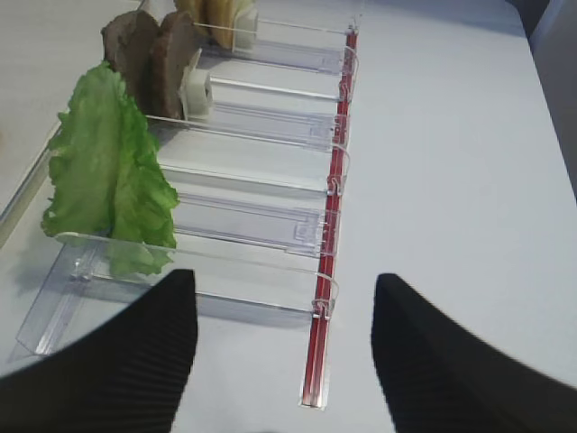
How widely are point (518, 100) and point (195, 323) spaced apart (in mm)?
423

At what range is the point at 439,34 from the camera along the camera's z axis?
1.622 ft

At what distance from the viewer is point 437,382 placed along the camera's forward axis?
0.076 metres

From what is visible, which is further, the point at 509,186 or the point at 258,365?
the point at 509,186

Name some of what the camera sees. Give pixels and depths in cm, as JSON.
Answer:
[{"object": "red strip", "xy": [331, 225], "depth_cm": 33.7}]

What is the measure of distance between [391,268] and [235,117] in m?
0.194

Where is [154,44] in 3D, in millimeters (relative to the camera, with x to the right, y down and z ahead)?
(-97, -112, 313)

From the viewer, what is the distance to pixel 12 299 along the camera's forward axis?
0.290 meters

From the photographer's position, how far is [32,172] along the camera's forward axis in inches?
13.70

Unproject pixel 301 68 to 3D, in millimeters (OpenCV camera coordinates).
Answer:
(11, -137, 447)

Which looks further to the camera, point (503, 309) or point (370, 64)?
point (370, 64)

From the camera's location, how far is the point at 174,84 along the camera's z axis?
33.7cm

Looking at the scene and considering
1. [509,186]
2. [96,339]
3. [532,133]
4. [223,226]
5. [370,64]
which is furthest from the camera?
[370,64]

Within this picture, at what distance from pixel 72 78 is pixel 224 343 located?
293 millimetres

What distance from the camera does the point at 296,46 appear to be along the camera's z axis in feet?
1.531

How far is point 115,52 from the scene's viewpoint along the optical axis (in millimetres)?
311

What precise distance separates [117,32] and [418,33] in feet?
1.073

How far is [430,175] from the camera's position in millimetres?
372
